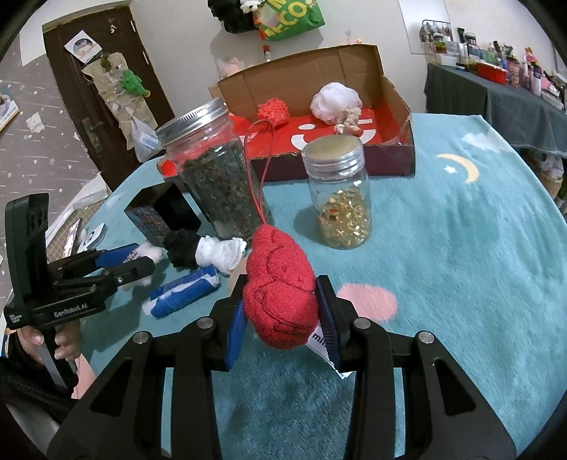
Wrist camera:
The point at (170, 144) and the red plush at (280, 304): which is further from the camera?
point at (170, 144)

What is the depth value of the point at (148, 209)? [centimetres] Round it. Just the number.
19

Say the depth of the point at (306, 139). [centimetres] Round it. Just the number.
33

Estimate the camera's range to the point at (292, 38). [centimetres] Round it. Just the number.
90

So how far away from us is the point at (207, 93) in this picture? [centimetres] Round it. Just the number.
130

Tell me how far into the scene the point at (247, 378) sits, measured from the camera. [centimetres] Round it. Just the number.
11

